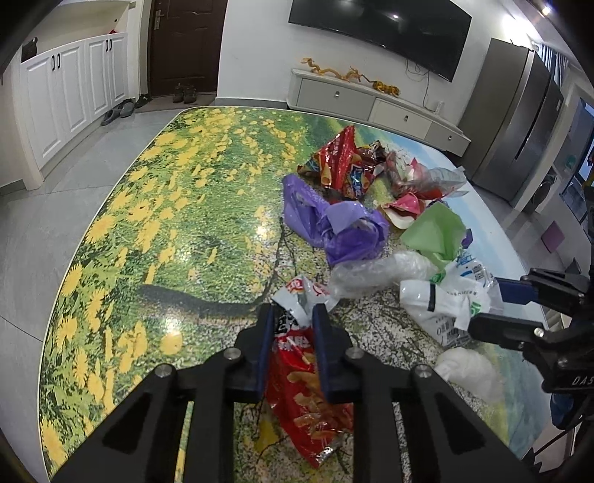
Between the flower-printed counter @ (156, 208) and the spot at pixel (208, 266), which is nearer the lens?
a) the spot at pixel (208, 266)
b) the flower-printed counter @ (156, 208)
a) the spot at pixel (208, 266)
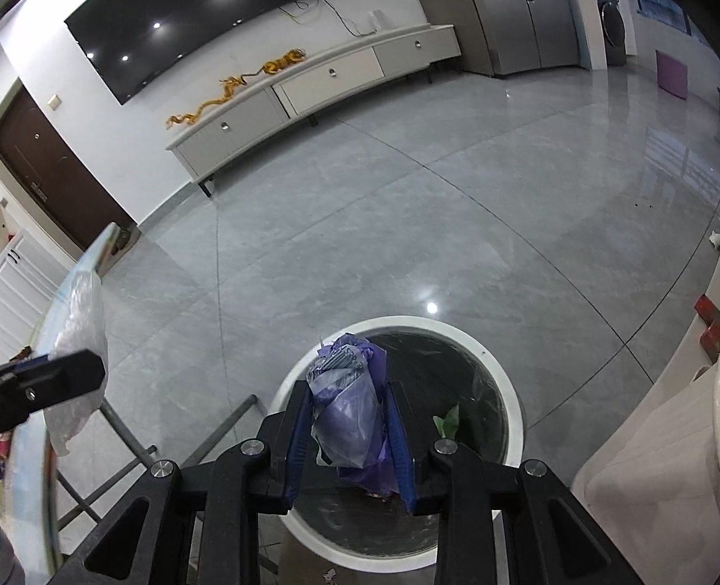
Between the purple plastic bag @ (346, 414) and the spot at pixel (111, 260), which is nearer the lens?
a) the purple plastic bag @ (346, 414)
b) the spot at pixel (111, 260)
a) the purple plastic bag @ (346, 414)
